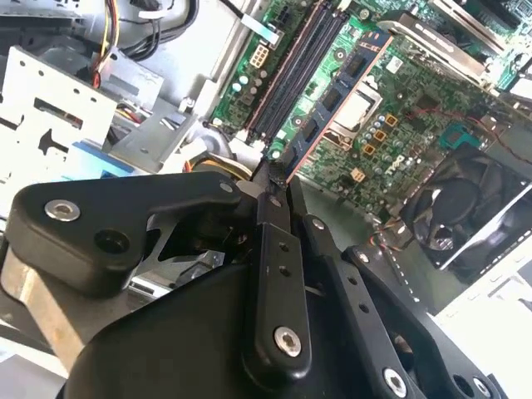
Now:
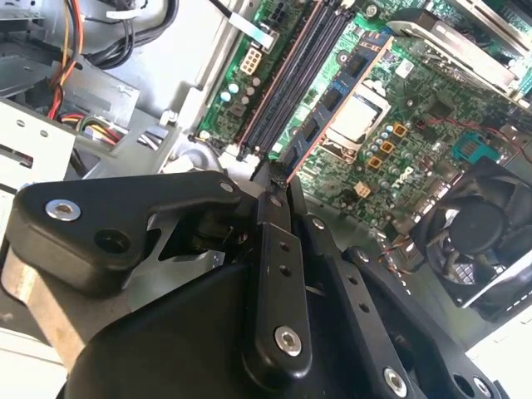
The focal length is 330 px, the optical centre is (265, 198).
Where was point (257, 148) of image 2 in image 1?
[263, 134]
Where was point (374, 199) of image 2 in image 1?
[369, 184]
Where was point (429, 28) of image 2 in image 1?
[409, 26]
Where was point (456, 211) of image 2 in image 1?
[439, 190]
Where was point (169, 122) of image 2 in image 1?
[187, 108]
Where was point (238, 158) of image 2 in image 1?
[247, 142]
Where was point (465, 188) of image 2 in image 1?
[448, 170]
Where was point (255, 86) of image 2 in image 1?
[262, 78]
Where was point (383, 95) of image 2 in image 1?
[375, 88]
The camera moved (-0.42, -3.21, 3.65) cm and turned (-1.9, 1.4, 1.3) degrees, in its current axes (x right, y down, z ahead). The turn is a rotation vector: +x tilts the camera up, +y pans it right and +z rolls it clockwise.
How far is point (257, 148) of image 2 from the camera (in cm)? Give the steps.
Match in image 1: (263, 134)
Lens distortion: small
Without the rotation = (263, 134) rotated by (1.9, -1.4, -1.3) degrees = (253, 123)
Disparity in y = 123 - 148 = -25 px
Pixels from centre = 123 - 198 = -75 px
Depth = (focal length · move down - pixels from centre · move ahead) / disparity = (330 · (-3.21) - (-75) · 3.65) / (-25) = (-1059.3 - (-273.75)) / (-25) = -785.55 / (-25) = 31.4 cm
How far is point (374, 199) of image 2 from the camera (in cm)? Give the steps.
Match in image 1: (369, 184)
Lens distortion: small
Without the rotation = (369, 184) rotated by (1.9, -1.4, -1.3) degrees = (360, 171)
Disparity in y = 171 - 199 = -28 px
Pixels from centre = 171 - 198 = -27 px
Depth = (focal length · move down - pixels from centre · move ahead) / disparity = (330 · (-3.21) - (-27) · 3.65) / (-28) = (-1059.3 - (-98.55)) / (-28) = -960.75 / (-28) = 34.3 cm
